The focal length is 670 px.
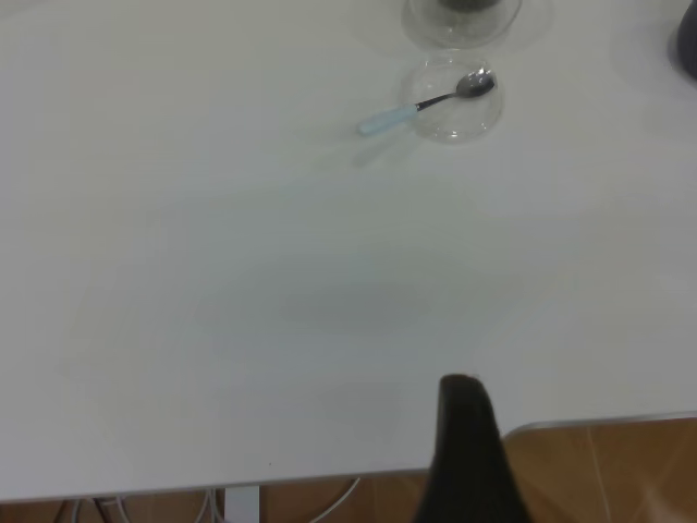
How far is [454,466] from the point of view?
9.6 cm

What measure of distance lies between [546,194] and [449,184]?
0.255 feet

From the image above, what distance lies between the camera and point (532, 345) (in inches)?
19.15

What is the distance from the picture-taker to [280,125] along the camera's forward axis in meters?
0.572

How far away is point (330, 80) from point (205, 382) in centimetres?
28.7

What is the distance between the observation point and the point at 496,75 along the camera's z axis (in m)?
0.592

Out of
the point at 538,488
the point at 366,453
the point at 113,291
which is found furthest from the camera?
the point at 538,488

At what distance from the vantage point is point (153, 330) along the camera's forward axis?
49.5 centimetres

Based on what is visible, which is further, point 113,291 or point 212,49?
point 212,49

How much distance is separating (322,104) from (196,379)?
10.24 inches

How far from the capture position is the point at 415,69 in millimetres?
597

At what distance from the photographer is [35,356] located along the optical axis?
19.19 inches

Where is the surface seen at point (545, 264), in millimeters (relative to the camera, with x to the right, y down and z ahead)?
(145, -4, 514)

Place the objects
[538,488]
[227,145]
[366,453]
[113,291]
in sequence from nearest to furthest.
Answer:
[366,453], [113,291], [227,145], [538,488]

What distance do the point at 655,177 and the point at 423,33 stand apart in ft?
0.786

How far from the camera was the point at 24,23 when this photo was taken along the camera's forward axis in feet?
2.047

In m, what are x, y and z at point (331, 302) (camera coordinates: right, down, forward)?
(-0.018, 0.025, 0.502)

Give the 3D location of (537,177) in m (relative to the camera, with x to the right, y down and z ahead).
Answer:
(0.148, -0.076, 0.547)

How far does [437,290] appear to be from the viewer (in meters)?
0.506

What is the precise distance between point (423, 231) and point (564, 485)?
2.749 feet

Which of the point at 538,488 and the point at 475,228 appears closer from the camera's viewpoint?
the point at 475,228

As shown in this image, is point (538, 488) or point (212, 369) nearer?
point (212, 369)

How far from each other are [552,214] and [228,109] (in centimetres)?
28.7
